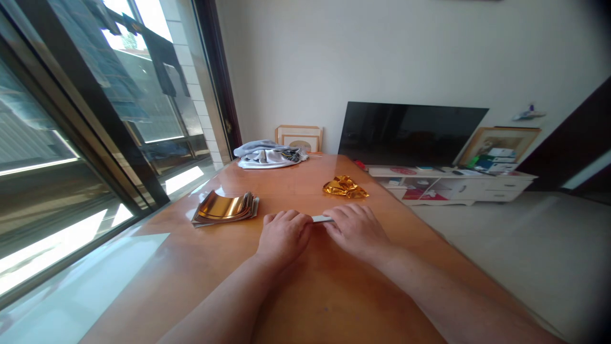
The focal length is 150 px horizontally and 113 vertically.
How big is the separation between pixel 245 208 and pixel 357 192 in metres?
0.388

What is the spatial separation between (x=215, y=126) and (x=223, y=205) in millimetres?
1200

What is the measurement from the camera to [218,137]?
135.5 cm

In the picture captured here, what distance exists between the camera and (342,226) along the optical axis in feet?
0.882

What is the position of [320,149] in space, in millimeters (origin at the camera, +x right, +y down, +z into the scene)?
(147, -384, 1651)

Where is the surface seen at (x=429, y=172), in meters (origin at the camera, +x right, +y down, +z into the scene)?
(1.311, -0.060, 1.632)

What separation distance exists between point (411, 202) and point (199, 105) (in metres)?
2.449

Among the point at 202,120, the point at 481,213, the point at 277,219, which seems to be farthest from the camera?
the point at 481,213

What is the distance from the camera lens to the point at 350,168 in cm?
90.9

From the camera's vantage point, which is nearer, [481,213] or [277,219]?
[277,219]

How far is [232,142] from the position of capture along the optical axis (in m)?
1.369

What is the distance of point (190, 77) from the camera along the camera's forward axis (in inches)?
42.63

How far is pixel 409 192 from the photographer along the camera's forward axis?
1.856 m

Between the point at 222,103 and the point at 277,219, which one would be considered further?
the point at 222,103

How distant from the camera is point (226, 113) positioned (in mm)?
1225

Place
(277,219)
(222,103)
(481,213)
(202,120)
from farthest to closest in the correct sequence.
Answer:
1. (481,213)
2. (202,120)
3. (222,103)
4. (277,219)

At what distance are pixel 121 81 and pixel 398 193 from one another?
285.6 centimetres

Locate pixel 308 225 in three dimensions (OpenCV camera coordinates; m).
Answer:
(0.003, 0.136, 0.319)

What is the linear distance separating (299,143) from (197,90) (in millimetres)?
953

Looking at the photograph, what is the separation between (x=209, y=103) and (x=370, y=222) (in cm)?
148.7

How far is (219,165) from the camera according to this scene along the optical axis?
160.0 centimetres

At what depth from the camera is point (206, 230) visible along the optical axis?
0.417 m

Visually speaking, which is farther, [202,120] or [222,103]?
[202,120]
